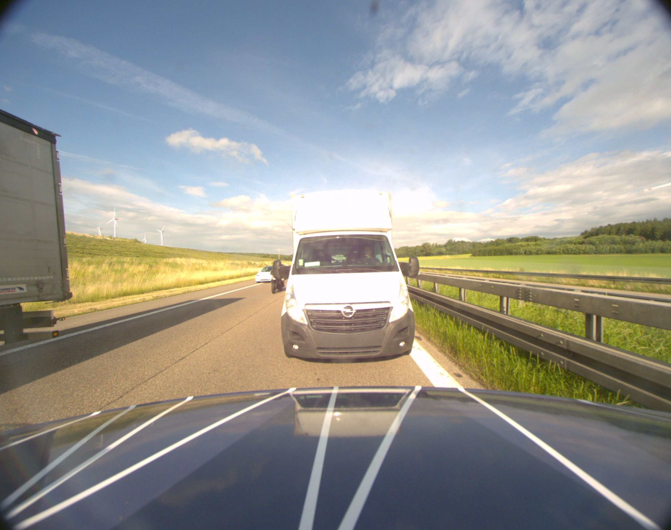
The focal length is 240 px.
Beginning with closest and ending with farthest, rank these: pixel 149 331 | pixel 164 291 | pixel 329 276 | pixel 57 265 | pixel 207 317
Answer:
pixel 329 276 < pixel 57 265 < pixel 149 331 < pixel 207 317 < pixel 164 291

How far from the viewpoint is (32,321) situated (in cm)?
425

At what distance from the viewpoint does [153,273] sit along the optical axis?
94.9 ft

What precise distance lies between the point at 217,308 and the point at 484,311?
890cm

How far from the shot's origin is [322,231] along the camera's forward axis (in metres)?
4.41

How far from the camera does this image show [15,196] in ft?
12.5

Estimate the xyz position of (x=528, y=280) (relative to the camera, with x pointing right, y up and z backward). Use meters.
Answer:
(16.08, -1.29, -20.12)

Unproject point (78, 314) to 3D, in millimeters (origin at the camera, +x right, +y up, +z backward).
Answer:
(-9564, -1832, -9103)

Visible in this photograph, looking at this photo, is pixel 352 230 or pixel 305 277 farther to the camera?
pixel 352 230

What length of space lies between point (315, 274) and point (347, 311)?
3.56 feet

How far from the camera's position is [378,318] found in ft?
10.8

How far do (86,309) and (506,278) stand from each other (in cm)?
2958

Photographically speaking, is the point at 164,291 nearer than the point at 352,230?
No

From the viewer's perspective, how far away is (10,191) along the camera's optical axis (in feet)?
12.2

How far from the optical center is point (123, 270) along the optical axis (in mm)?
25503

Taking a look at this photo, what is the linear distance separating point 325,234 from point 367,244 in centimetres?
83

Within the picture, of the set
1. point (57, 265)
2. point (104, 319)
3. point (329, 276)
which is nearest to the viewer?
point (329, 276)

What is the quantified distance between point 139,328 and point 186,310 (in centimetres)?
264

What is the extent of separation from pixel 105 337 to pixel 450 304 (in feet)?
28.0

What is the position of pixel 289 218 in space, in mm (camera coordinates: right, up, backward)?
(-1039, 1047, -5497)

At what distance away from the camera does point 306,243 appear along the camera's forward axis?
4634mm

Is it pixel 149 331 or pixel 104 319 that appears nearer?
pixel 149 331

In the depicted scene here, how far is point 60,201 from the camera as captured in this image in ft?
14.5
